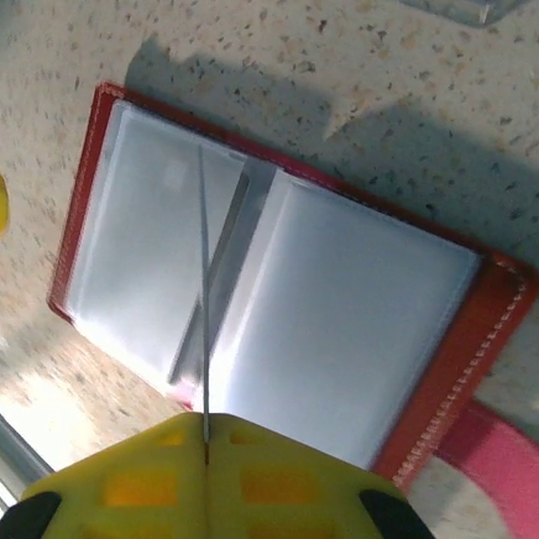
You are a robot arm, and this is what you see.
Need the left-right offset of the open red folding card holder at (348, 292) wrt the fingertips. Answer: right 4.1 cm
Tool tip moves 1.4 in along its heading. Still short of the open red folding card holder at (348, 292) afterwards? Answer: yes
